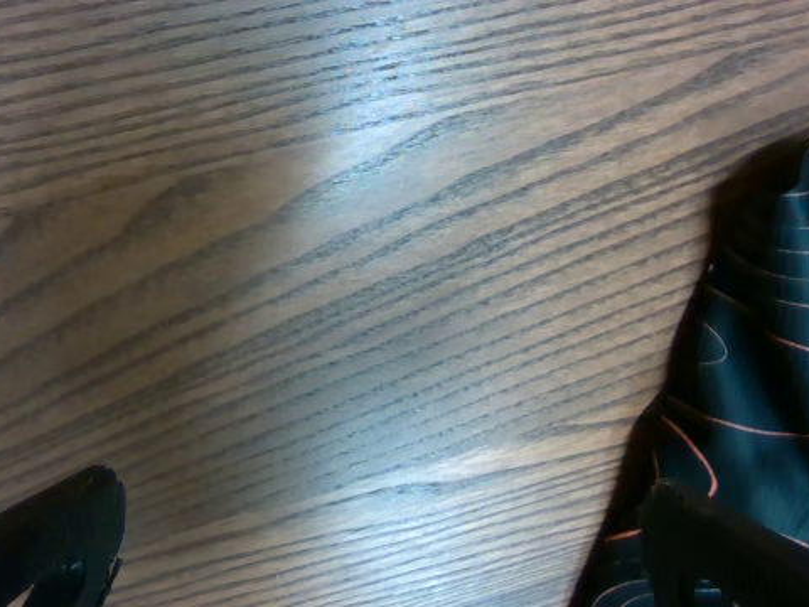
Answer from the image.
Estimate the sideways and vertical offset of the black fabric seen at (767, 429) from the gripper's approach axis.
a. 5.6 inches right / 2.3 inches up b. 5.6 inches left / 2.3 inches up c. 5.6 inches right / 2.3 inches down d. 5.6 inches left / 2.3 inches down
c.
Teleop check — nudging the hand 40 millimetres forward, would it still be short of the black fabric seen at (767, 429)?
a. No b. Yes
b.
